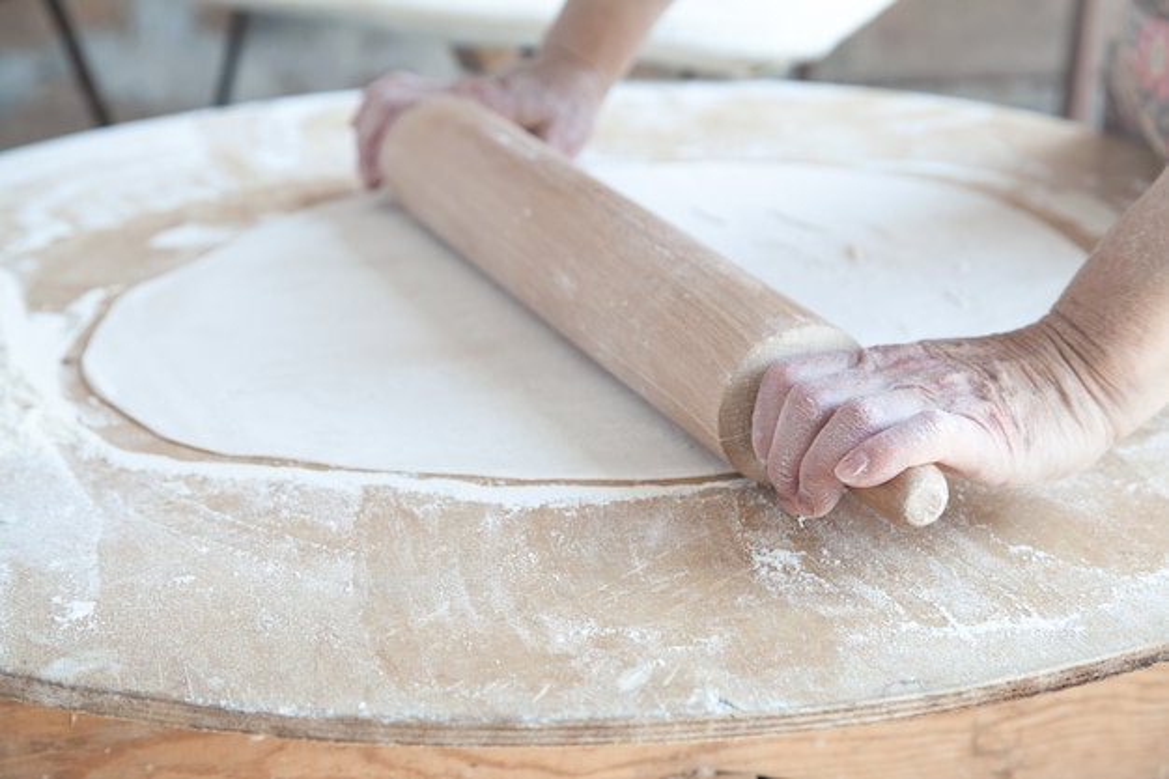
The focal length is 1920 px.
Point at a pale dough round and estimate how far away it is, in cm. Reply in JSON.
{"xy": [508, 380], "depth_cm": 85.5}
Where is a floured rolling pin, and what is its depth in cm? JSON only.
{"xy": [617, 283], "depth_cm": 83.9}
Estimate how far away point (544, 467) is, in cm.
78.0
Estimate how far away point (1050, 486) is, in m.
0.766
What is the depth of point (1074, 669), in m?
0.673
